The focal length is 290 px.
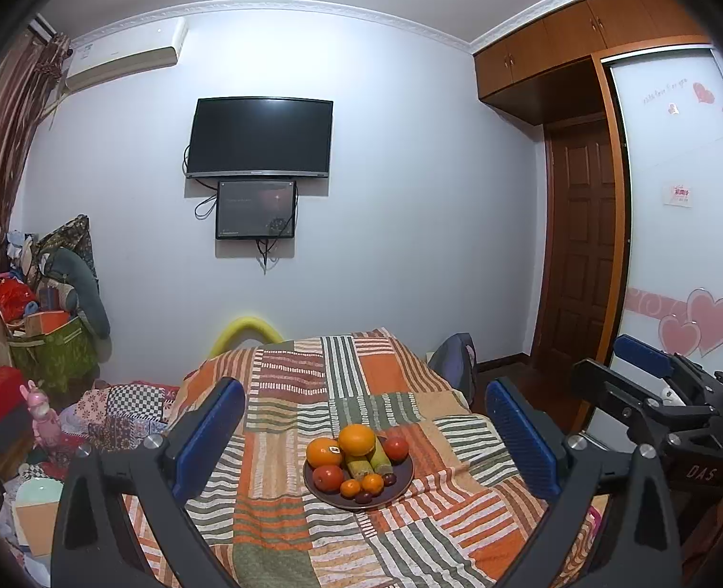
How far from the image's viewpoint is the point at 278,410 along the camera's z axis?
2.046ft

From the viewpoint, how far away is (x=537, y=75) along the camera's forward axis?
111.5 centimetres

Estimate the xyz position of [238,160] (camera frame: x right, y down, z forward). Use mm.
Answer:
(-598, -650, 1226)

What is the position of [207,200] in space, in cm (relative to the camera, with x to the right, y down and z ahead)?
(-78.3, -47.7, 128.3)

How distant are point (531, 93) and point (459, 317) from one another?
5.442 feet

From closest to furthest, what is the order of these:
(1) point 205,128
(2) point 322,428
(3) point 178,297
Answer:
1. (2) point 322,428
2. (1) point 205,128
3. (3) point 178,297

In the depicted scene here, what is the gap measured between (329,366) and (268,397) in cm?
21.7

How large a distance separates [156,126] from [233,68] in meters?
0.530

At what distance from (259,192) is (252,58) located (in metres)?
0.865

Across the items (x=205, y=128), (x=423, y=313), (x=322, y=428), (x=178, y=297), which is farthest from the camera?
(x=423, y=313)

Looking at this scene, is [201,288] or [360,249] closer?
[201,288]

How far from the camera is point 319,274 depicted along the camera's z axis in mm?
1554

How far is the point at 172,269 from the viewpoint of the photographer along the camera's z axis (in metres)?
1.284

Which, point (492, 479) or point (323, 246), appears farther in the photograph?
point (323, 246)

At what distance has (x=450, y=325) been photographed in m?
1.906

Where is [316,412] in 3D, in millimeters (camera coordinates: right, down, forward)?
(-108, 281, 649)

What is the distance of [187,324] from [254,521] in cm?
131.0

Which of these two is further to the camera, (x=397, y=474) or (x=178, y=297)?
(x=178, y=297)

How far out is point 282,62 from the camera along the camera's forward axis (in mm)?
1229

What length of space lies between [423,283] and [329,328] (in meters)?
0.637

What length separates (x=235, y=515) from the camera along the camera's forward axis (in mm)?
310

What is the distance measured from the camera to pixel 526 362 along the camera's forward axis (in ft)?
7.206

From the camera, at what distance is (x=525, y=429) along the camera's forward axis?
7.9 cm
